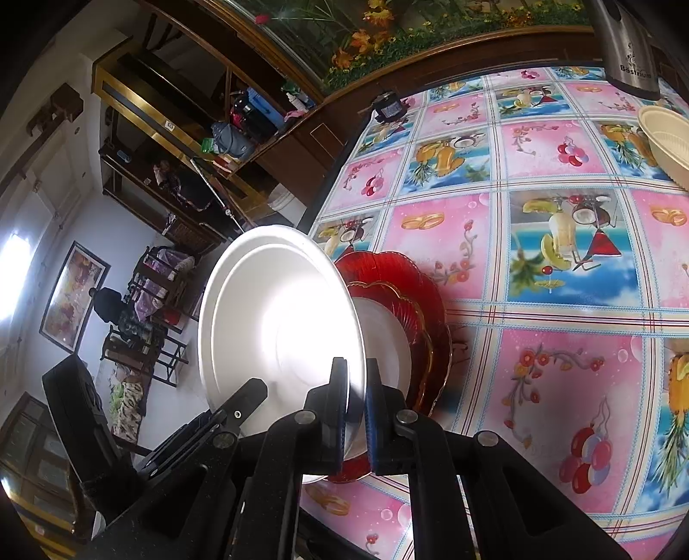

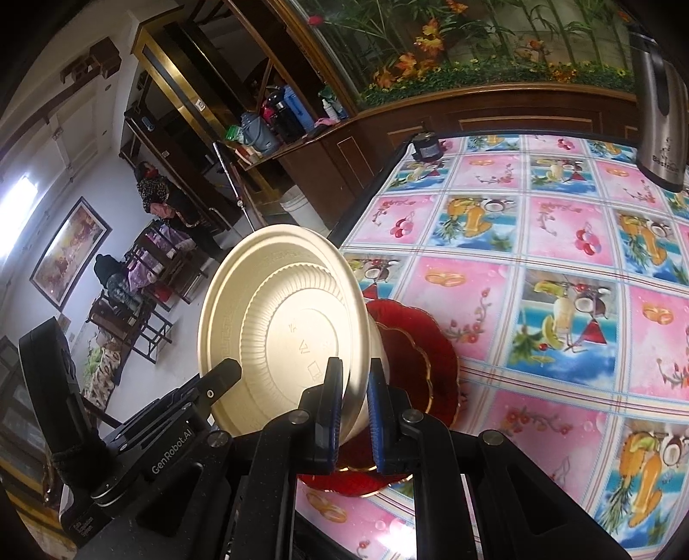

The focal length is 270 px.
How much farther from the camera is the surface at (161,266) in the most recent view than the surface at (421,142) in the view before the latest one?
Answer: 2028 millimetres.
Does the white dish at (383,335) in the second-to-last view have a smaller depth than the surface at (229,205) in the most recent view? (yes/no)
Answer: Yes.
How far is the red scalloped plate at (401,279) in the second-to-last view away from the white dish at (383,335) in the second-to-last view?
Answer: Approximately 68 millimetres.
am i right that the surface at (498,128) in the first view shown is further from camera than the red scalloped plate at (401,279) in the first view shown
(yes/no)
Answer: Yes.
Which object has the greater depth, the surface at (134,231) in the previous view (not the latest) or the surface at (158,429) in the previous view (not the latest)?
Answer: The surface at (134,231) in the previous view (not the latest).
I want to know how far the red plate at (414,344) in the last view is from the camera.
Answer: Approximately 258 millimetres.
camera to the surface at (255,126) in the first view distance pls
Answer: Approximately 1360 millimetres.
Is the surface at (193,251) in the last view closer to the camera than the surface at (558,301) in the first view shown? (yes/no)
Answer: No.
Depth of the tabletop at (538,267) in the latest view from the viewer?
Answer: Approximately 260 millimetres.
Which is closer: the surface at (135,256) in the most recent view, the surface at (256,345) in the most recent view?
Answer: The surface at (256,345) in the most recent view.
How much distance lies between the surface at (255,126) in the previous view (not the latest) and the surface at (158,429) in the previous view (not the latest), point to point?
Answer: Approximately 3375 millimetres.
